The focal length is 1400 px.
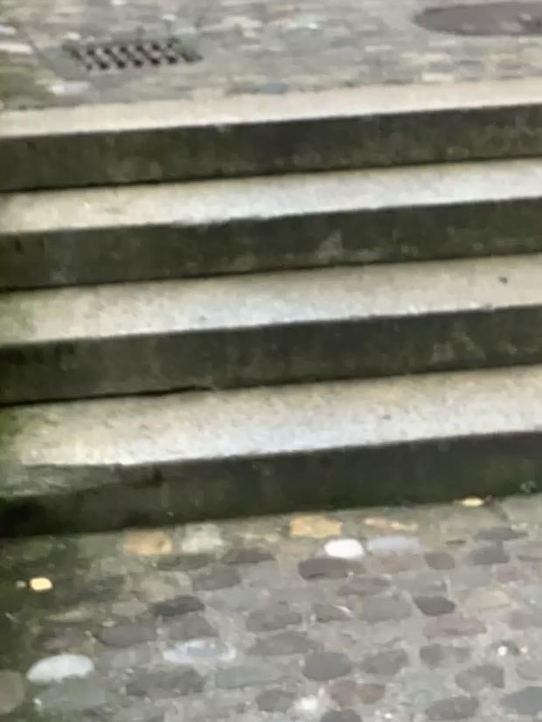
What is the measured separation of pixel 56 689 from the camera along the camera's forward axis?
2.34 m

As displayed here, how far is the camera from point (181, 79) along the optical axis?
12.8 feet

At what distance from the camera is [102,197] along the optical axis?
3373 millimetres

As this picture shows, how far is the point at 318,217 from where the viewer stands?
3.36m

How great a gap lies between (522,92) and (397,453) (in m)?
1.25

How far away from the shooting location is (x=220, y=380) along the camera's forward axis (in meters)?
3.03

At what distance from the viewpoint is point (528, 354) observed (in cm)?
309

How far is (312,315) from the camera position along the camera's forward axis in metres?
3.16

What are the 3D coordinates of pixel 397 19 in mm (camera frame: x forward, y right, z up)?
(4415, 408, 1089)

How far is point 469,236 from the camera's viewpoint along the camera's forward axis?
10.9 ft

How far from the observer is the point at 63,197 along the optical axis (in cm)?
337

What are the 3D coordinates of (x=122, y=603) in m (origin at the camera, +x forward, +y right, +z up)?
(2.57, -0.26, -0.42)

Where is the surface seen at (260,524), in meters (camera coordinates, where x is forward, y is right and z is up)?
(2.81, -0.02, -0.32)
